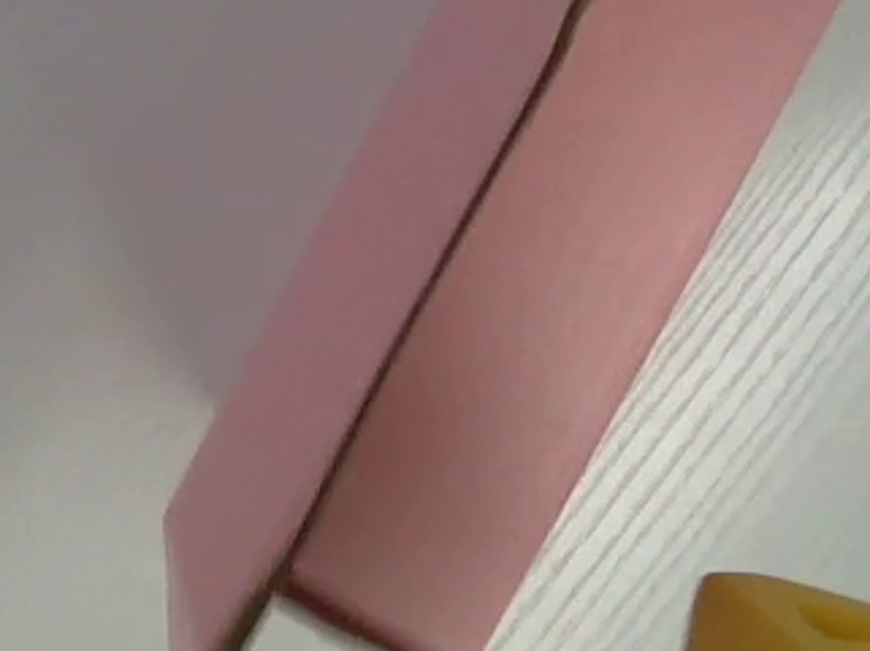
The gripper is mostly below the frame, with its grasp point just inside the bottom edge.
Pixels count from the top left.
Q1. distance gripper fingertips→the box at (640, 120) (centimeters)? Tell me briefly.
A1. The gap is 6.8 centimetres.

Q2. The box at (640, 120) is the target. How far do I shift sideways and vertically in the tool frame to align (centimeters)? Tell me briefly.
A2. Move 3.7 centimetres right and 2.8 centimetres up.

